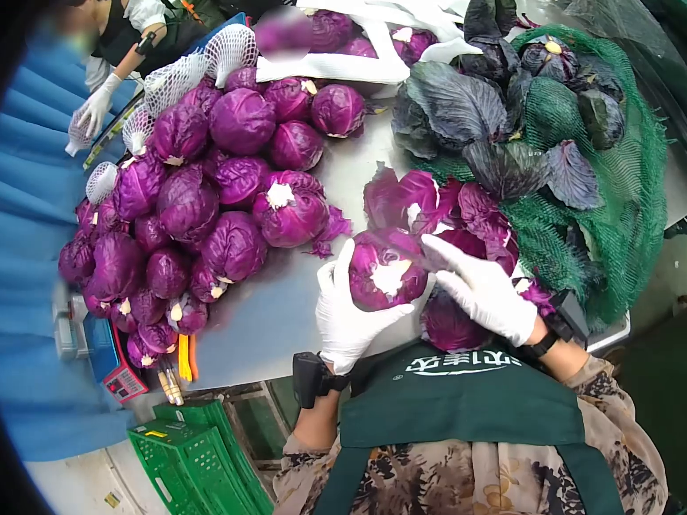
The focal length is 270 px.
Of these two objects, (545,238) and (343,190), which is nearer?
(545,238)

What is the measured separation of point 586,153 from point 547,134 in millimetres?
94

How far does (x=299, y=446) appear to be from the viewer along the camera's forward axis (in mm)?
313

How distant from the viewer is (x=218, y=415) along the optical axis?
791mm

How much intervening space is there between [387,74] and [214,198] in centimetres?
35.9

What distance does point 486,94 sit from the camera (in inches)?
11.86

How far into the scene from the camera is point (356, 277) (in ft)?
1.121

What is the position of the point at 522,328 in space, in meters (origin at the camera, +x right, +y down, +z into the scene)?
(0.205, 0.084, 0.259)

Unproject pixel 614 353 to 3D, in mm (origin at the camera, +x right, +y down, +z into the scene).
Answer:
(1103, 412, 644)

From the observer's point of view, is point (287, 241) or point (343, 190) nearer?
point (287, 241)

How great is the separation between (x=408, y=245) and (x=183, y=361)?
0.550 m

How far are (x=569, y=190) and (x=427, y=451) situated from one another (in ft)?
1.546

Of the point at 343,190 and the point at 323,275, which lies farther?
the point at 343,190

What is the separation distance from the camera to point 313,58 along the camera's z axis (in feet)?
1.280

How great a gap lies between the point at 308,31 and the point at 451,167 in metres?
0.368

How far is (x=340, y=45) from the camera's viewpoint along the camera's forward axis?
1.327ft

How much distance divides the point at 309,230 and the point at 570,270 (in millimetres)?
415

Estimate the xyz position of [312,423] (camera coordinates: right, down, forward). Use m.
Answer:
(-0.051, 0.226, 0.323)

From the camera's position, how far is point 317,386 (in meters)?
0.306

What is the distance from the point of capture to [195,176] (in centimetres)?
36.0

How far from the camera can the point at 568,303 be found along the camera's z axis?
0.228 meters
